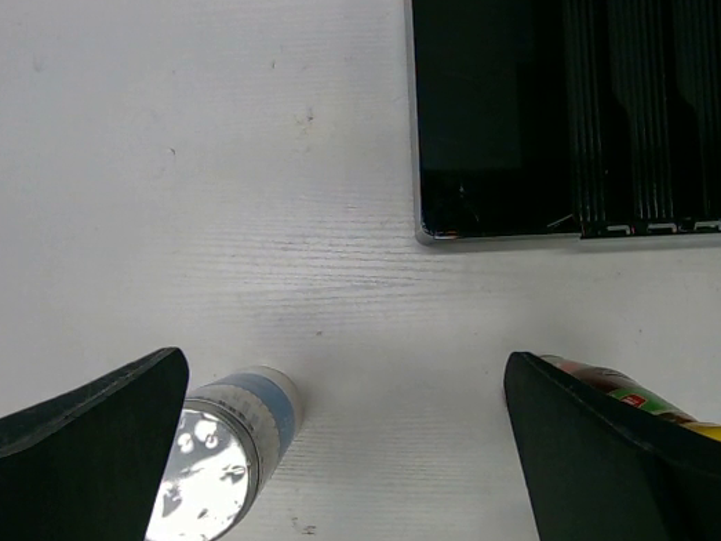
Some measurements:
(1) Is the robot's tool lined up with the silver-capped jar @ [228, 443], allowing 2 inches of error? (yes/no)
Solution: No.
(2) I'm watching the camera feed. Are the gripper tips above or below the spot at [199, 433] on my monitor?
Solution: Above.
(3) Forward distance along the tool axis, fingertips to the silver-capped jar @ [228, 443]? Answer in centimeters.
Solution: 0.9 centimeters.
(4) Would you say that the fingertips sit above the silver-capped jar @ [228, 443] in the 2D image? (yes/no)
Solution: Yes.
